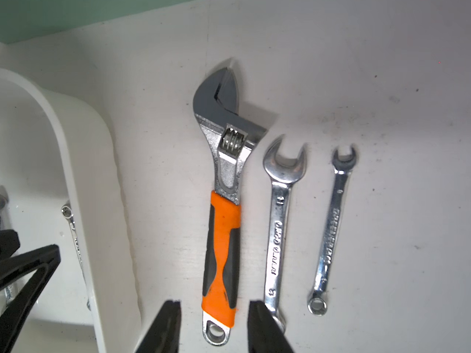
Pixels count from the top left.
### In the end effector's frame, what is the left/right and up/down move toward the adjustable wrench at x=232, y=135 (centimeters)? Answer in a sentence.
The sideways and vertical offset from the gripper's axis to the adjustable wrench at x=232, y=135 is 1.6 cm right and 3.3 cm up.

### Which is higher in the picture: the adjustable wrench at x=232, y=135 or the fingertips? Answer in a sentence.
The adjustable wrench at x=232, y=135 is higher in the picture.

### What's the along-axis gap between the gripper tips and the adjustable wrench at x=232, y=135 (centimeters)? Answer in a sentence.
The approach depth from the fingertips to the adjustable wrench at x=232, y=135 is about 10.2 cm.

